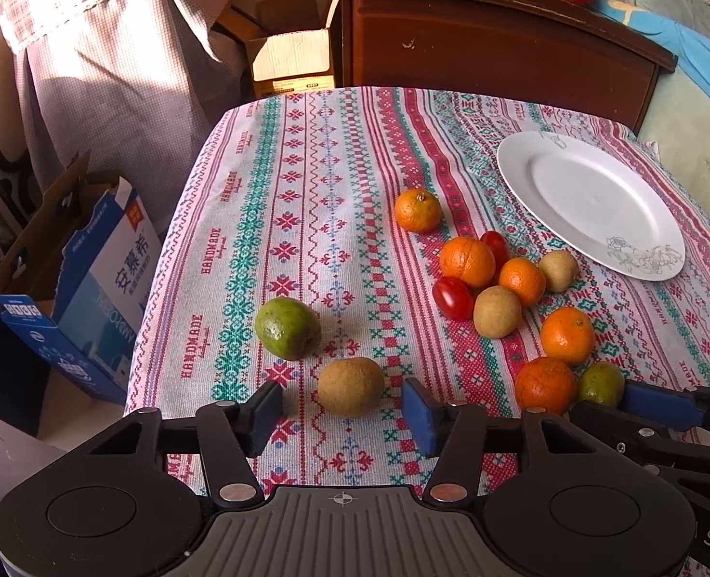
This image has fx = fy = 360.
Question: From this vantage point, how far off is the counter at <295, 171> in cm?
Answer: Roughly 28.5 centimeters.

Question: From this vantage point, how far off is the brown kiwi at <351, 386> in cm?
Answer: Roughly 14.6 centimeters.

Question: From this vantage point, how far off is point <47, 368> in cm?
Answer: Roughly 49.0 centimeters.

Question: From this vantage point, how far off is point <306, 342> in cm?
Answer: Roughly 16.5 centimeters.

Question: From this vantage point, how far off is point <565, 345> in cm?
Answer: Roughly 16.4 centimeters.

